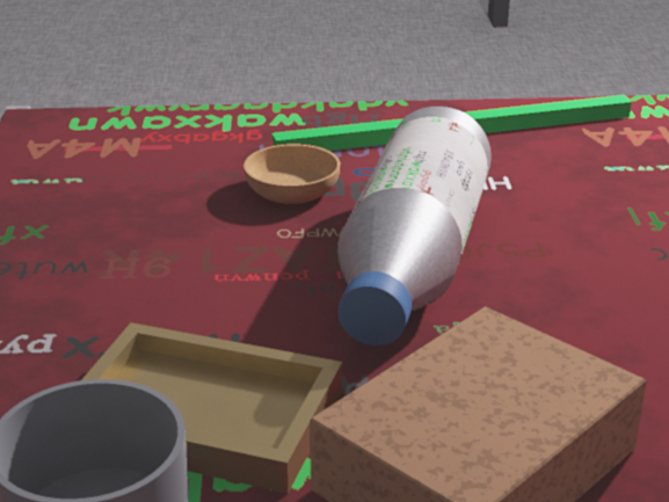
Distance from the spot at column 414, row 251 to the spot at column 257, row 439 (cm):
11.5
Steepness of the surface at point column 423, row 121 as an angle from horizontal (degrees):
13
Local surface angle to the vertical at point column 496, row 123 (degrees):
0
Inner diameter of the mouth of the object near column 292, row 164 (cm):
5.2
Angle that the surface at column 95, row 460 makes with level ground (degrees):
87
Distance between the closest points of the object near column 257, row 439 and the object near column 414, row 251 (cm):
1.8
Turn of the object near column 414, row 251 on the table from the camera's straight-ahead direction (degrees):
14
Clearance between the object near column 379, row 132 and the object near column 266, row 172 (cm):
2.1
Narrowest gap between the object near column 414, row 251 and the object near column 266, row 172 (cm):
2.8
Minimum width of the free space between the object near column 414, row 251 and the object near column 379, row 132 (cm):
6.9
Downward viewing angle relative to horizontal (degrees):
30
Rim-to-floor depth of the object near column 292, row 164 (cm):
1.3
